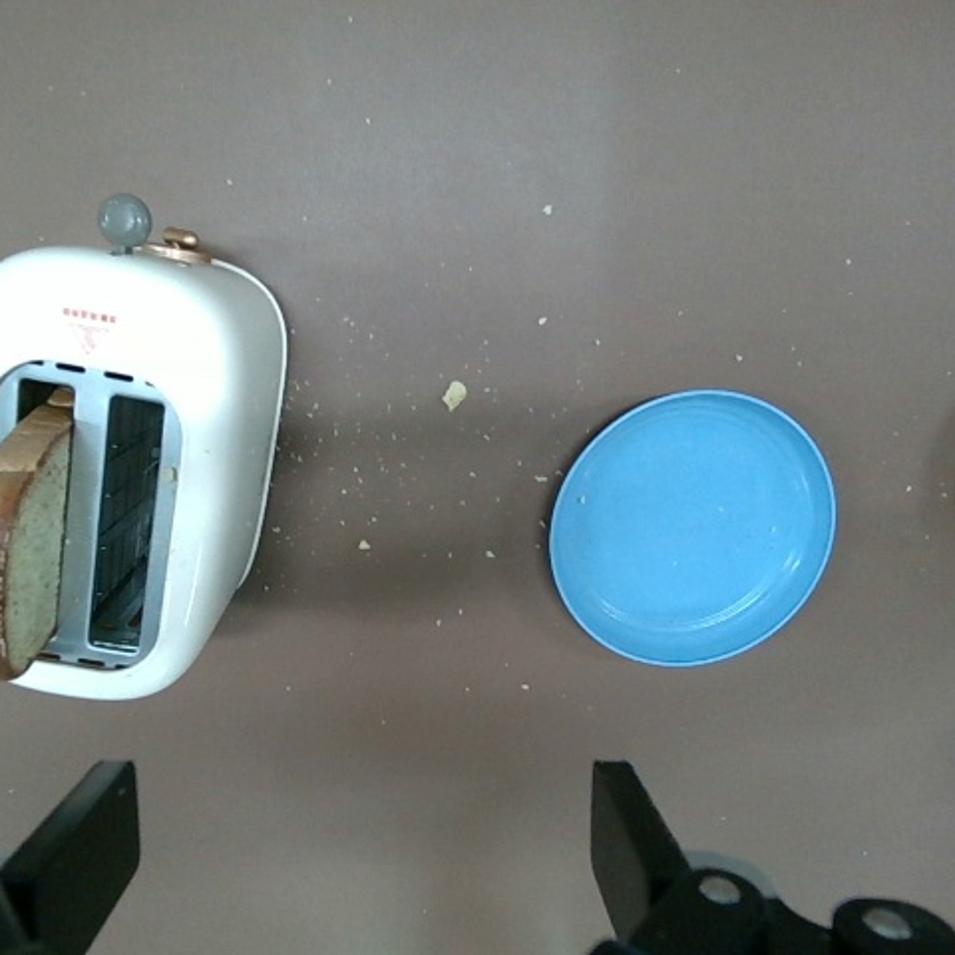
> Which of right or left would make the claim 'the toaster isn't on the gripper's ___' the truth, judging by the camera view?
right
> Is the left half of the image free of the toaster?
no
